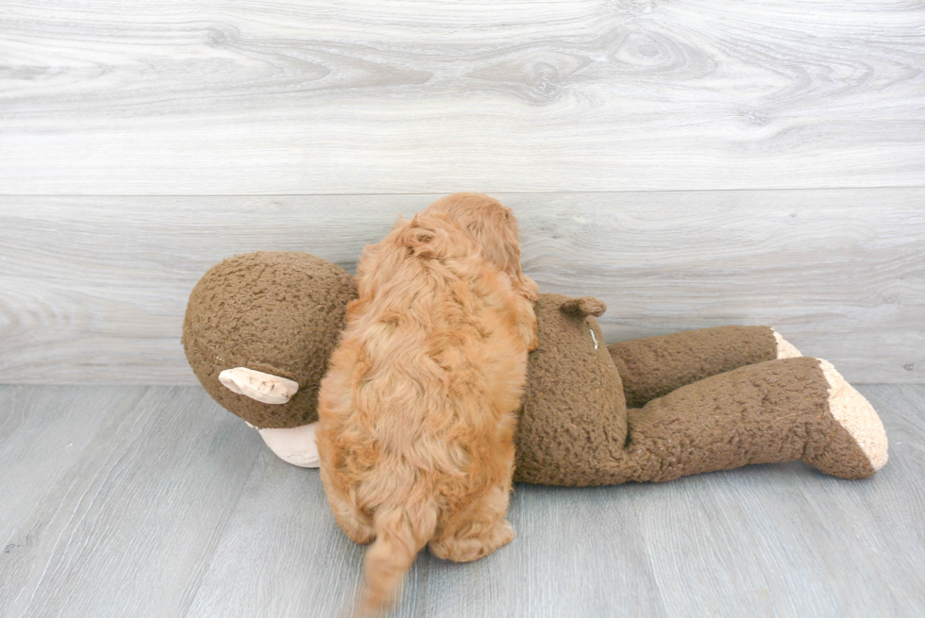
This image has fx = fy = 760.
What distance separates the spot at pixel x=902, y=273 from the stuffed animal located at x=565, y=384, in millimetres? The segment joining the spot at pixel x=902, y=273 and the stuffed animal located at x=565, y=384 has a length of 391 mm.
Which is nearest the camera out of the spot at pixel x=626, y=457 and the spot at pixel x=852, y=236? Comparing how far the spot at pixel x=626, y=457 and the spot at pixel x=852, y=236 are from the camera, the nearer is the spot at pixel x=626, y=457.
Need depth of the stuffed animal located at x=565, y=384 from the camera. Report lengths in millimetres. The stuffed animal located at x=565, y=384 is at a depth of 642 mm.
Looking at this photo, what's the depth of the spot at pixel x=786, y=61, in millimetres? The estimated depth of the spot at pixel x=786, y=61 from the camera is 698 mm.
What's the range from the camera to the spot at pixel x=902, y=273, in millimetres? Looking through the camera, the spot at pixel x=902, y=273 is about 766 mm away.
